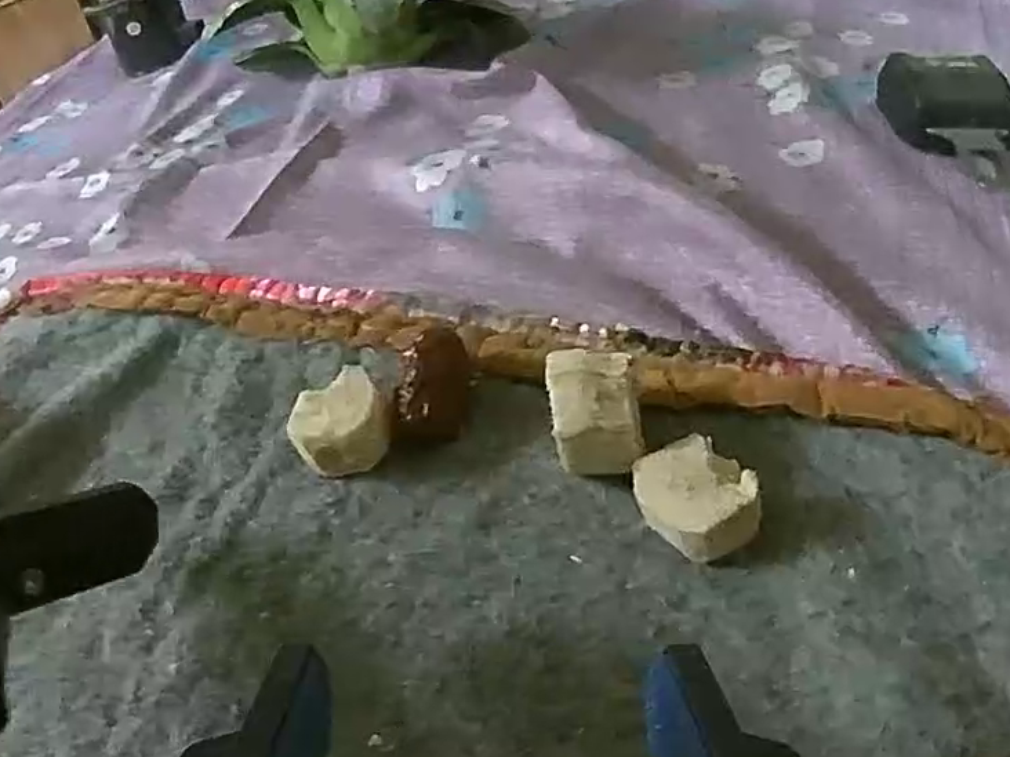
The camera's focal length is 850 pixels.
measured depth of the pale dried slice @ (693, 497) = 0.170 metres
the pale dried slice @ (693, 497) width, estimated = 0.024 metres
